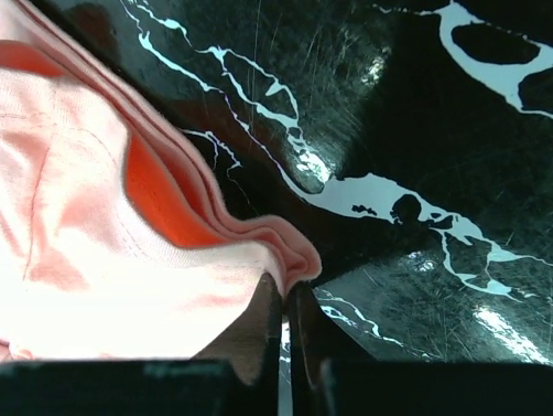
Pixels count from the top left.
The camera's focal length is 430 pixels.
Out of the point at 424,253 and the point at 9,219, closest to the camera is the point at 424,253.
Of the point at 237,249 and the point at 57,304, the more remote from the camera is the point at 57,304.
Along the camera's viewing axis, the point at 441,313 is 126 millimeters out.
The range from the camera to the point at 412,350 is 144 millimeters.
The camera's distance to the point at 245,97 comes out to 109 millimeters.
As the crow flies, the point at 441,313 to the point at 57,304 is 195 millimeters.
